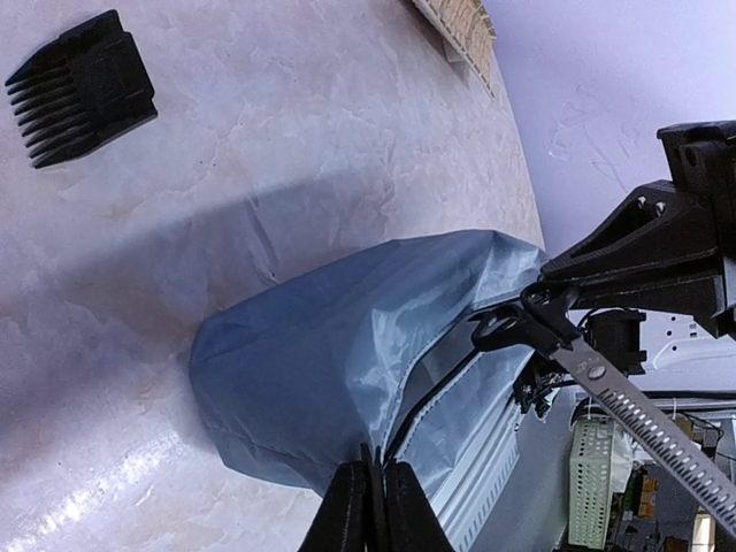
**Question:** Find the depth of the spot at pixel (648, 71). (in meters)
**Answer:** Close to 0.458 meters.

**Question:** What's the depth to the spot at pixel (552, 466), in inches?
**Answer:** I'd estimate 22.6 inches.

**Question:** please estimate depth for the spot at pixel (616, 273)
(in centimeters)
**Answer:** Estimated at 14.5 centimeters.

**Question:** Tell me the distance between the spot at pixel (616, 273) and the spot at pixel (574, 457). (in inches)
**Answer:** 26.1 inches

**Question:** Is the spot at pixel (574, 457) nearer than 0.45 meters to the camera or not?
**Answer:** no

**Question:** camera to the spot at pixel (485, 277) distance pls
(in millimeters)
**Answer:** Its depth is about 173 millimeters.

